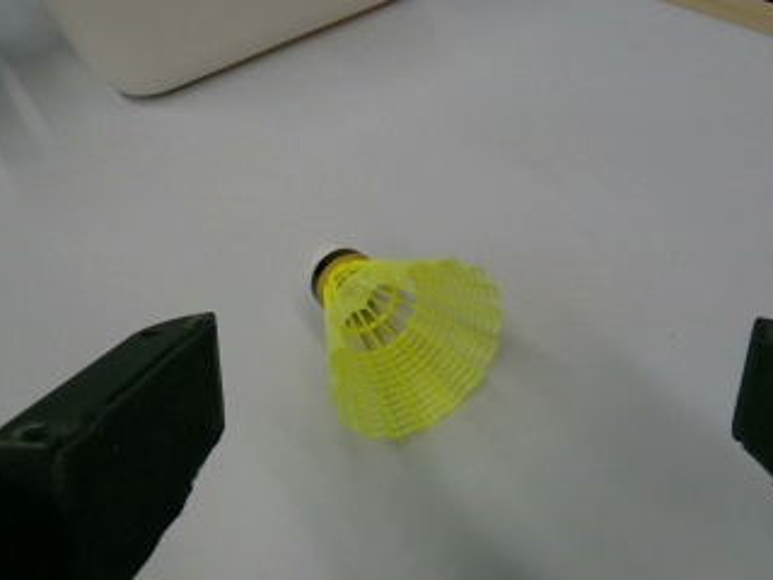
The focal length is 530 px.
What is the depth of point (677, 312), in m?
0.20
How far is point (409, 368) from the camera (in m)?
0.20
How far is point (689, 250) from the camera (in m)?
0.22
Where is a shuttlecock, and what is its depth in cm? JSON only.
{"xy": [409, 339], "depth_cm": 20.2}
